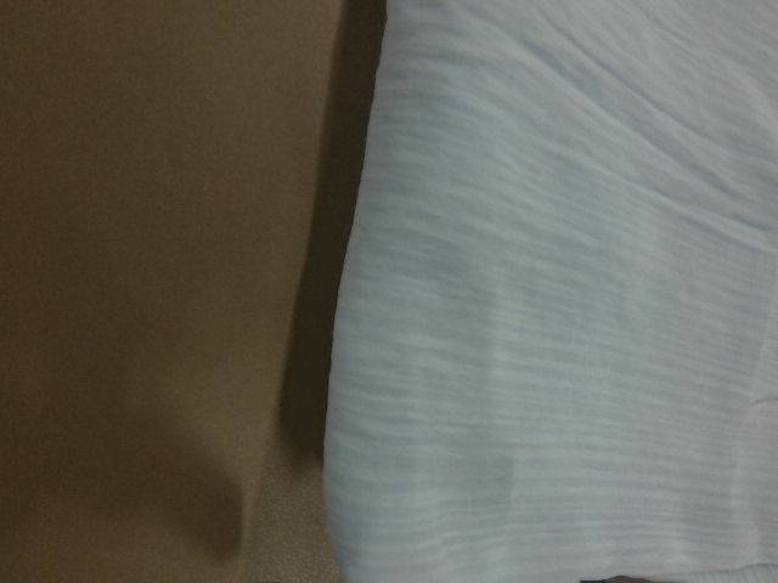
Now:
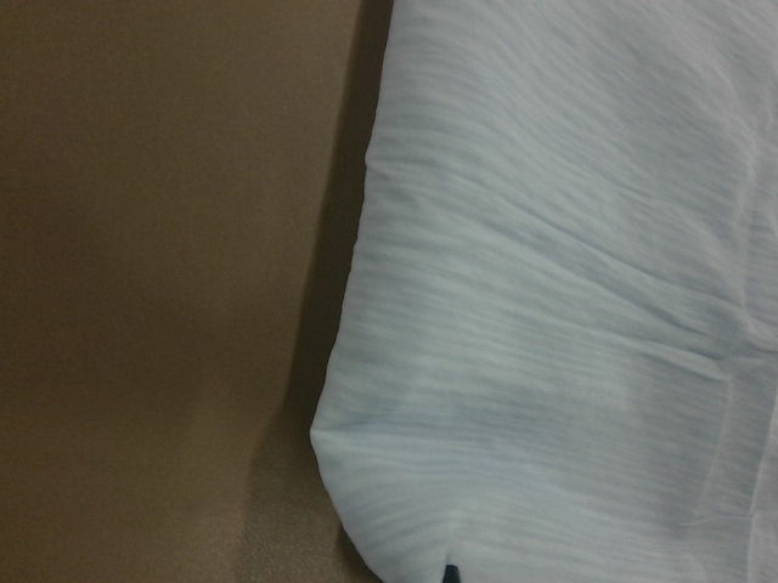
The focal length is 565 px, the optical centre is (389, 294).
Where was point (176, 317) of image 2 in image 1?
[183, 148]
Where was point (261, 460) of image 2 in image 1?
[283, 314]
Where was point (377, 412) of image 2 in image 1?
[409, 248]
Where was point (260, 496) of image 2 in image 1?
[283, 353]
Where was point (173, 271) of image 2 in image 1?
[176, 95]
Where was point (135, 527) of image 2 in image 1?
[147, 381]
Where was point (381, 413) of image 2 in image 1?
[413, 250]
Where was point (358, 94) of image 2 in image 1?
out of view
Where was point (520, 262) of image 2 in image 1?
[560, 96]
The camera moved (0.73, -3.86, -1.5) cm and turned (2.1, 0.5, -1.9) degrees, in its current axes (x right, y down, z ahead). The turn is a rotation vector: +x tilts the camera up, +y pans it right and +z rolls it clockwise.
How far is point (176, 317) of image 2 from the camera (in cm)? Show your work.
Match in image 1: (183, 148)
Lens distortion: small
Without the rotation = (183, 148) rotated by (-2.1, -0.5, 1.9) degrees = (184, 163)
Disparity in y = 163 - 317 = -154 px
Pixels from centre = 163 - 294 = -131 px
Depth = (focal length * move down - pixels from centre * move ahead) / disparity = (565 * (-3.86) - (-131) * (-1.5)) / (-154) = (-2180.9 - 196.5) / (-154) = -2377.4 / (-154) = 15.4 cm
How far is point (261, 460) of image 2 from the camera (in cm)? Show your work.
Match in image 1: (283, 314)
Lens distortion: small
Without the rotation = (283, 314) rotated by (-2.1, -0.5, 1.9) degrees = (277, 331)
Disparity in y = 331 - 460 = -129 px
Pixels from centre = 331 - 294 = 37 px
Depth = (focal length * move down - pixels from centre * move ahead) / disparity = (565 * (-3.86) - 37 * (-1.5)) / (-129) = (-2180.9 - (-55.5)) / (-129) = -2125.4 / (-129) = 16.5 cm
